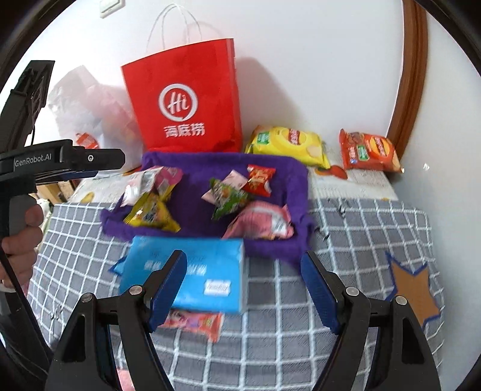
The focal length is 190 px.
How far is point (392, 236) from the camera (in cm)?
25.7
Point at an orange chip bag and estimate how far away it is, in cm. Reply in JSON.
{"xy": [363, 151], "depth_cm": 37.6}
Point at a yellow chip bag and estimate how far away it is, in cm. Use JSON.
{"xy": [278, 140], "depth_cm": 39.0}
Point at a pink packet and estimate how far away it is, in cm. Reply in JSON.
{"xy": [261, 220], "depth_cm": 24.3}
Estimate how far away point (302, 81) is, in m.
0.362
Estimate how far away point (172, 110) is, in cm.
32.4
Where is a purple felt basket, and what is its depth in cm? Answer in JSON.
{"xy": [186, 205], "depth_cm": 32.8}
